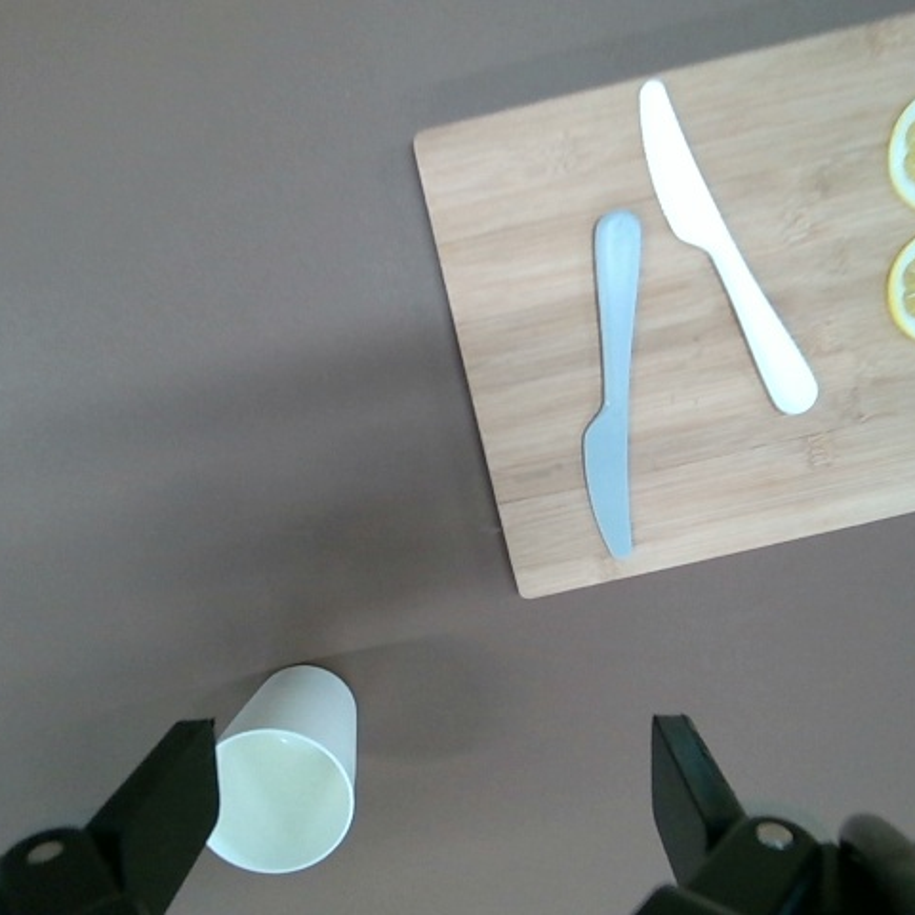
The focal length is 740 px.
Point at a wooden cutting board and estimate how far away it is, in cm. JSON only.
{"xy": [767, 477], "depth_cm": 38.6}
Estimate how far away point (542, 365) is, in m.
0.370
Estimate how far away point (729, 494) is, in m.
0.387
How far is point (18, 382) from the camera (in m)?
0.376
